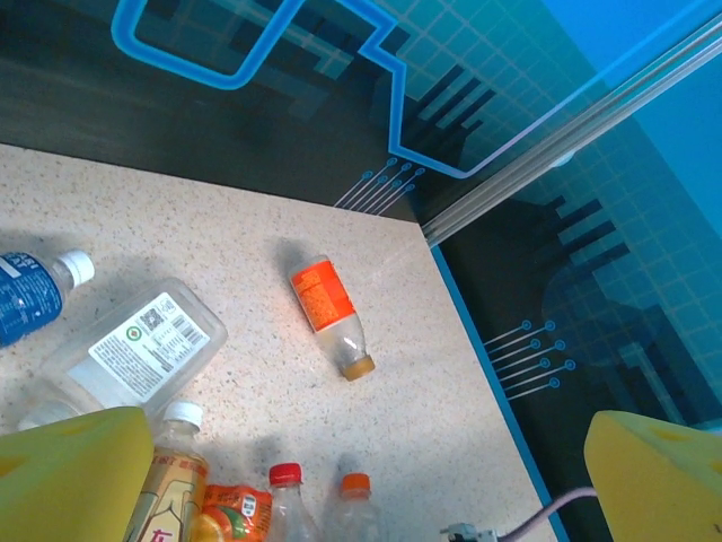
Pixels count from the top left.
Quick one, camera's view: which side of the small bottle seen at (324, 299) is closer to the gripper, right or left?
right
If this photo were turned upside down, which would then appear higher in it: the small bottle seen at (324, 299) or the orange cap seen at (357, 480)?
the orange cap
